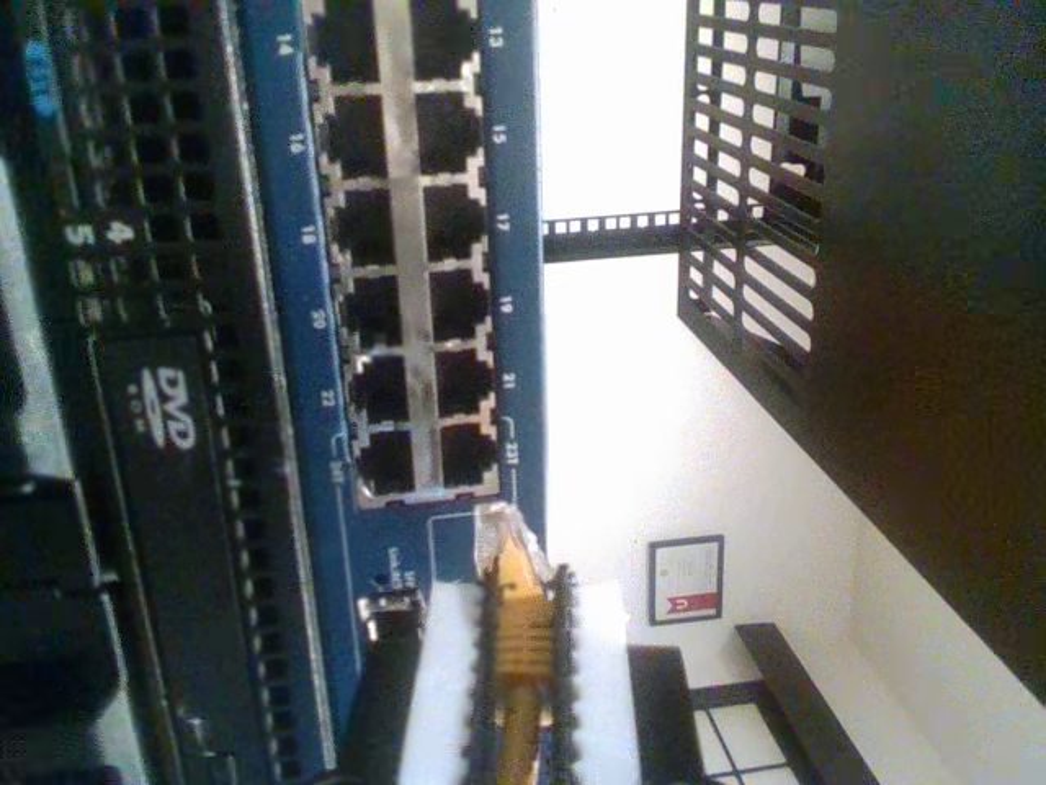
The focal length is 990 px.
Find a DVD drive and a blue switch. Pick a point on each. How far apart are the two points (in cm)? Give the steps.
DVD drive: at (165, 489), depth: about 15.7 cm
Blue switch: at (520, 246), depth: about 16.3 cm
Gap in the image plane: about 6.8 cm
Depth gap = 16.3 - 15.7 = 0.6 cm
Distance = sqrt(gap in the image plane^2 + depth gap^2) = sqrt(6.8^2 + 0.6^2) = 6.8 cm
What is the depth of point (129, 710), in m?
0.17
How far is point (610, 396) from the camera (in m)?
2.68
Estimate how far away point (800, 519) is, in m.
2.92
